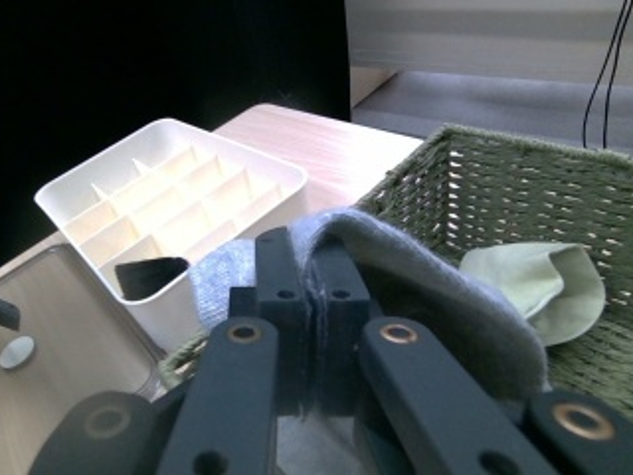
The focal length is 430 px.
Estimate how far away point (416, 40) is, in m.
1.535
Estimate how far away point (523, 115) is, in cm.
160.9
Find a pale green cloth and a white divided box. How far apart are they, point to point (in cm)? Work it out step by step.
Pale green cloth: at (541, 272), depth ~ 26.7 cm
White divided box: at (177, 192), depth ~ 49.6 cm
Offset in the image plane ~ 27.9 cm
Depth offset = 49.6 - 26.7 = 22.9 cm
Straight-line distance = sqrt(offset in the image plane**2 + depth offset**2) = sqrt(27.9**2 + 22.9**2) = 36.1 cm
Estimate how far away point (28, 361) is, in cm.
41.0
